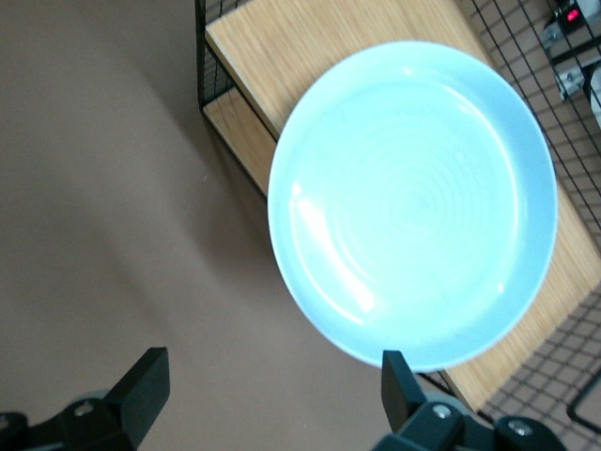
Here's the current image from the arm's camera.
The plate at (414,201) is the target. How far do I shift sideways and vertically to align in millimeters? Answer in JSON. Count right and down as positive.
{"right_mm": 79, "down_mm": -68}
In the direction the gripper is pointing, how far off is the plate in millimeters? Answer in JSON.
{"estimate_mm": 65}
